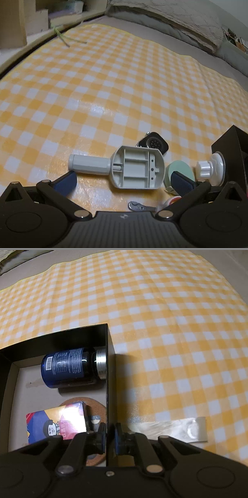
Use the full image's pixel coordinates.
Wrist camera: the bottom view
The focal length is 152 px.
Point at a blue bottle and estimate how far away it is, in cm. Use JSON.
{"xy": [71, 369], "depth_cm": 18.2}
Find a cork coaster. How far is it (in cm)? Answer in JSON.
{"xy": [96, 407], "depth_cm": 20.0}
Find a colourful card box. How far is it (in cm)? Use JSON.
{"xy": [56, 423], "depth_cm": 17.9}
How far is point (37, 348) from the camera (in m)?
0.211
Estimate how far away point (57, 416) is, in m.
0.182
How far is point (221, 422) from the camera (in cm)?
16.7
